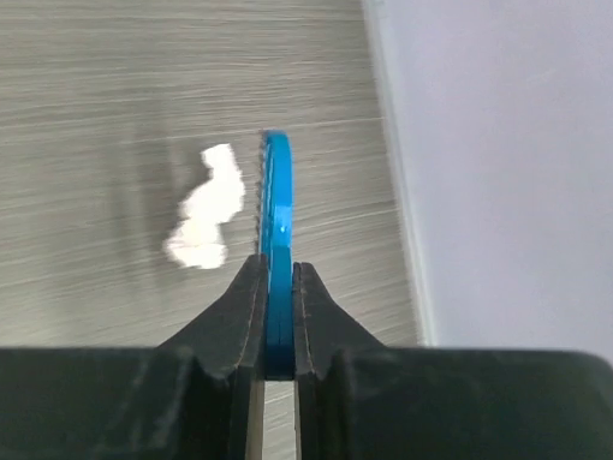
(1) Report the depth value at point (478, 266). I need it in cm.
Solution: 43.6cm.
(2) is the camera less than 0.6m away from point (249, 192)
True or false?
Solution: True.
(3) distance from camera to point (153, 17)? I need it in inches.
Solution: 14.1in.
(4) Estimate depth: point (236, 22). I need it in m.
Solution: 0.389m.
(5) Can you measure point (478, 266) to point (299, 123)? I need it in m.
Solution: 0.208m.
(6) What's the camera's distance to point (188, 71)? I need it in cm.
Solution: 36.9cm.
